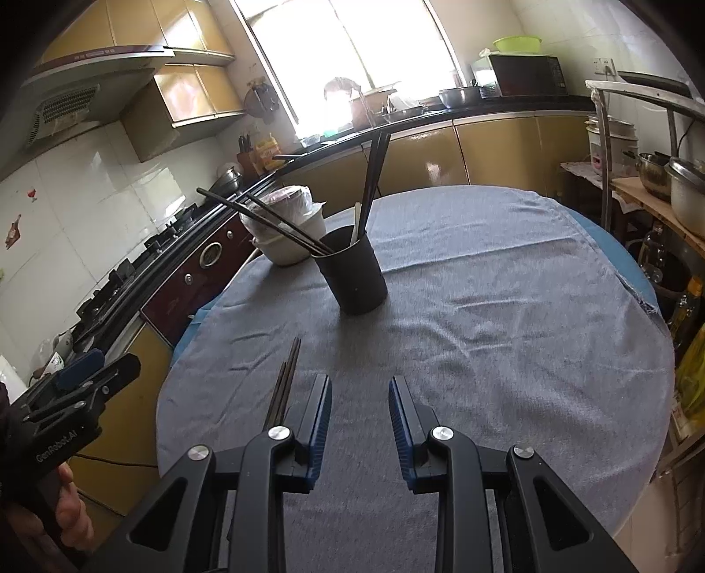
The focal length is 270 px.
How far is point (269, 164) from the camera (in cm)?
154.9
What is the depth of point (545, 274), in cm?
29.8
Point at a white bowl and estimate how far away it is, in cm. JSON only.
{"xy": [280, 249], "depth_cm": 55.8}
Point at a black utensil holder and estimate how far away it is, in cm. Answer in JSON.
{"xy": [351, 271], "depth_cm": 33.7}
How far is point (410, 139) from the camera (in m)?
0.994
